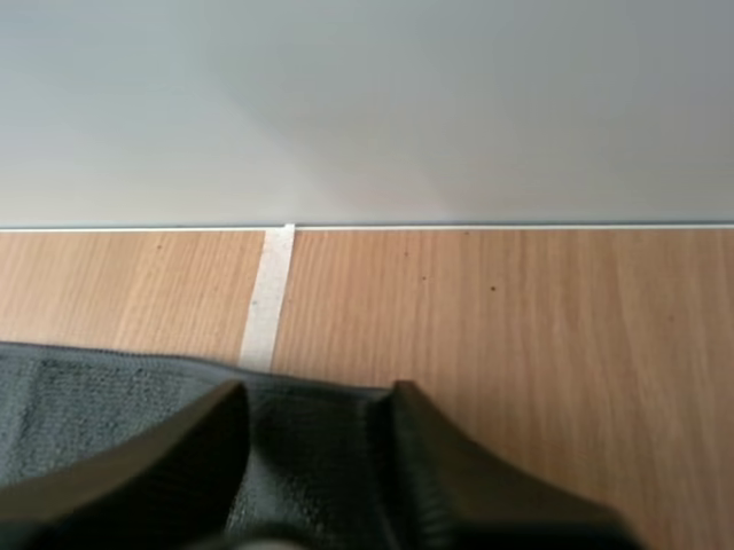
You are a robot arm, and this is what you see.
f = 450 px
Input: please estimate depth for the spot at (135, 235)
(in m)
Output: Approximately 0.173 meters.
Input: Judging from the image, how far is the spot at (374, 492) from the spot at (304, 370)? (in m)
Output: Approximately 0.042 meters.
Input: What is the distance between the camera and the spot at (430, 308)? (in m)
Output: Approximately 0.131 meters.
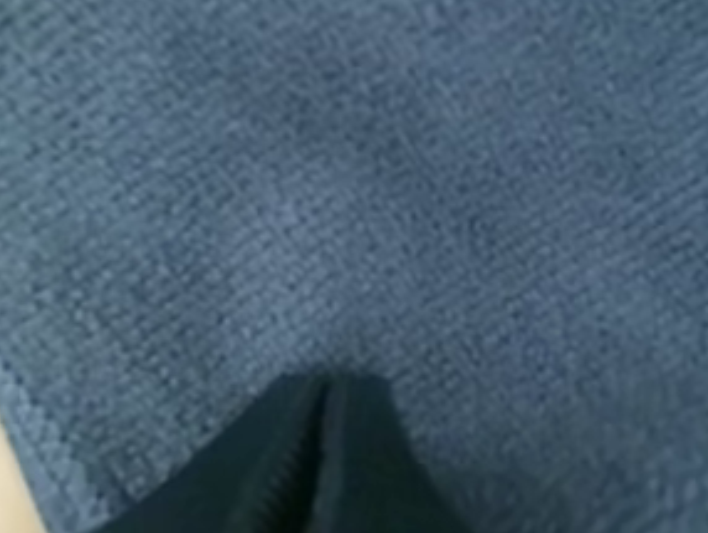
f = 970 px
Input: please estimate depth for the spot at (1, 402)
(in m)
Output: Approximately 0.131 meters.
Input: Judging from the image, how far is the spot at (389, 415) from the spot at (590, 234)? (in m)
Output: Approximately 0.042 meters.
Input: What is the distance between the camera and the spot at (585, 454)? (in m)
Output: Approximately 0.134 meters.
